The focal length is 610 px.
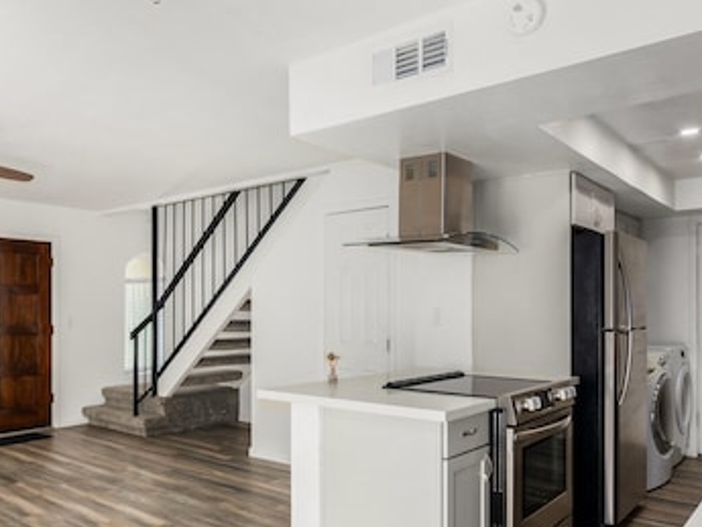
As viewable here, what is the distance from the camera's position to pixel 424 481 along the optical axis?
247cm

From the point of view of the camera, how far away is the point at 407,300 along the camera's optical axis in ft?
15.2

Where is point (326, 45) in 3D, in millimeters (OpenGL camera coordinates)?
(-114, 961, -2802)

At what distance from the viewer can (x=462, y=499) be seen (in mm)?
2537

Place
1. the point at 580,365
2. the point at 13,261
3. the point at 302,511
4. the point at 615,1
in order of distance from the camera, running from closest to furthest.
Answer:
the point at 615,1 → the point at 302,511 → the point at 580,365 → the point at 13,261

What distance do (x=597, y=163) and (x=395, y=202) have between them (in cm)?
151

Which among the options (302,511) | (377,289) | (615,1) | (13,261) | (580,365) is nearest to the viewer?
(615,1)

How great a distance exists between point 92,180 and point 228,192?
50.6 inches

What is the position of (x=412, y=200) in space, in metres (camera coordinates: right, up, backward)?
(0.34, 0.35, -3.57)

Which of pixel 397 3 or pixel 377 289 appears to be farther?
pixel 377 289

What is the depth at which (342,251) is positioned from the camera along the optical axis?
5065mm

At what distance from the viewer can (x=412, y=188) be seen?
3578 millimetres

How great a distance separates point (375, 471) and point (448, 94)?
160 centimetres

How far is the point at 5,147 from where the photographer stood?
14.9 feet

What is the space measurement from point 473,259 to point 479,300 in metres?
0.29

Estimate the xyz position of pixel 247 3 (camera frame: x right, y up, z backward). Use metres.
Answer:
(-0.40, 0.99, -2.40)

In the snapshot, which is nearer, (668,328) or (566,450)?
(566,450)

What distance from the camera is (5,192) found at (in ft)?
19.8

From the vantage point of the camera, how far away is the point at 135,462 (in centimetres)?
511

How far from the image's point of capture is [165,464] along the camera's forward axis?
16.6ft

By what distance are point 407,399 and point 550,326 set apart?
161 centimetres

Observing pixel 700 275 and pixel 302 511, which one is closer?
pixel 302 511

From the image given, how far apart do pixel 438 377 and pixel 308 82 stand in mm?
1732
